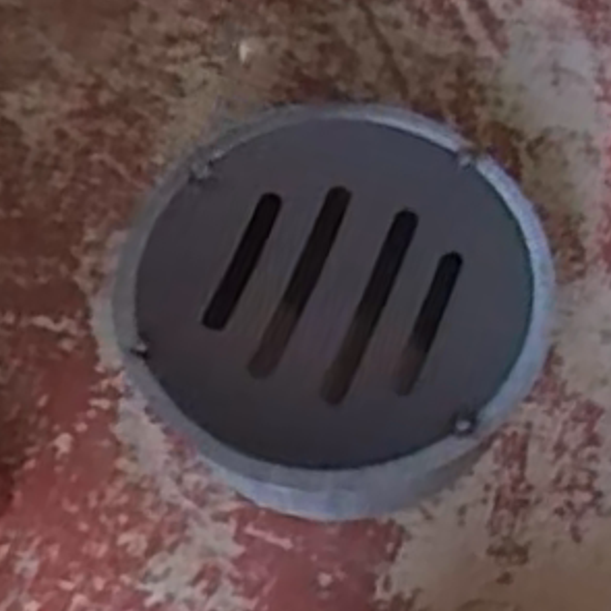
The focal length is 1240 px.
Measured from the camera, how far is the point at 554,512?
1.970ft

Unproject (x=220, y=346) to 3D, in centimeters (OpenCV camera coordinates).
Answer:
(-3.9, 2.0, 58.0)

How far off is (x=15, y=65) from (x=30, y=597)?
334 millimetres

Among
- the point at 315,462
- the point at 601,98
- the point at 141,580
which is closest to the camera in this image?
the point at 315,462

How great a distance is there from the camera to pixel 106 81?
76.1 centimetres

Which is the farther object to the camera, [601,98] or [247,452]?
[601,98]

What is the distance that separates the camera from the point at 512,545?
593 millimetres

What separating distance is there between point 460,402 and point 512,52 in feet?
0.907

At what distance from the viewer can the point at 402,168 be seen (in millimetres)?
619

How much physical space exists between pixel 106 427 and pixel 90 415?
0.012 m

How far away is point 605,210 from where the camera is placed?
2.227 feet

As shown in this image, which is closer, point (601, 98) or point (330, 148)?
point (330, 148)

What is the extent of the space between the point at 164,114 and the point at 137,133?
1.9cm

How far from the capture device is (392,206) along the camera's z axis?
619 mm

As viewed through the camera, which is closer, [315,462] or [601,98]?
[315,462]

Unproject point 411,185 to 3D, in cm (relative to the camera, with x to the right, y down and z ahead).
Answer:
(5.2, -5.9, 61.6)

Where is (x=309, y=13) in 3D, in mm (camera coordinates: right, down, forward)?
(3, -178, 781)

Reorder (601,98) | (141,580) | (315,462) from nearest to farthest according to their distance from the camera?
(315,462) → (141,580) → (601,98)

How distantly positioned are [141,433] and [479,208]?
20.7 cm

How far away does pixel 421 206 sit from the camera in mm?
613

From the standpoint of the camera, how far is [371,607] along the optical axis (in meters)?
0.584

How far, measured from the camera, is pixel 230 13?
0.778 metres

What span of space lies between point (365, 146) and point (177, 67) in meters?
0.179
